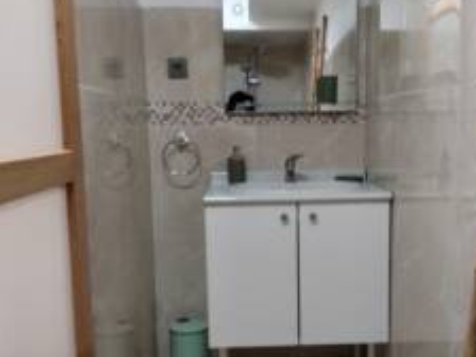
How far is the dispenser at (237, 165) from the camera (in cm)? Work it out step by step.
Opposite edges: (236, 145), (236, 184)
Physical span: about 16.5 cm
Span in pixels = 184 - 145 = 39 px
Focal length: about 560 px
Depth = focal length * physical span / span in pixels = 560 * 16.5 / 39 = 236.9 cm
